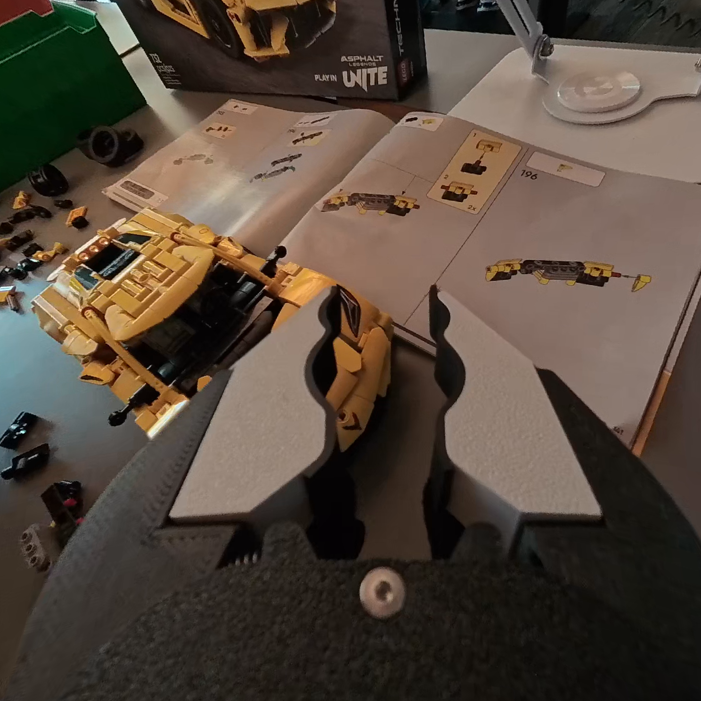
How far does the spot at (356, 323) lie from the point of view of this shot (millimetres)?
~206 millimetres.
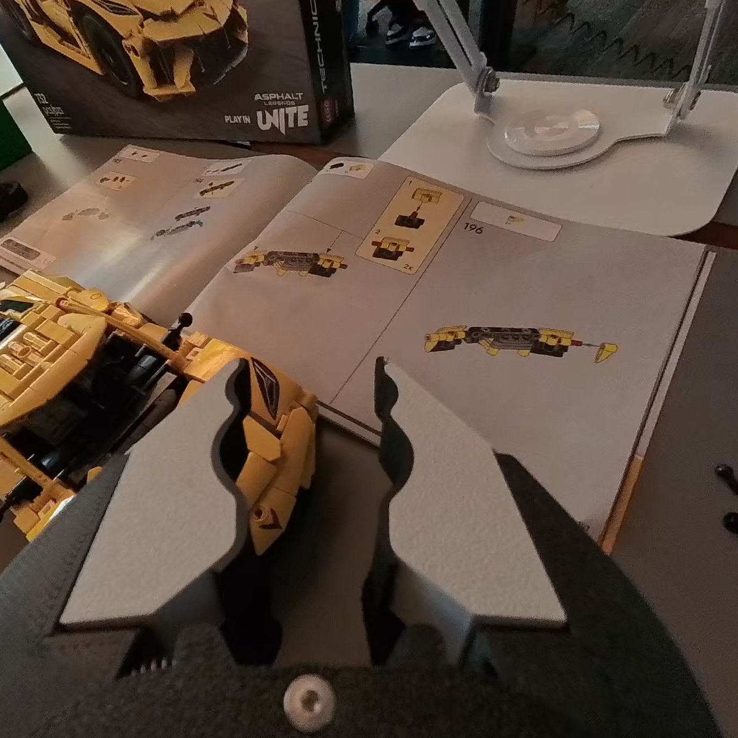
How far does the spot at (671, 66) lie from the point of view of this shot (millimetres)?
~1811 millimetres.
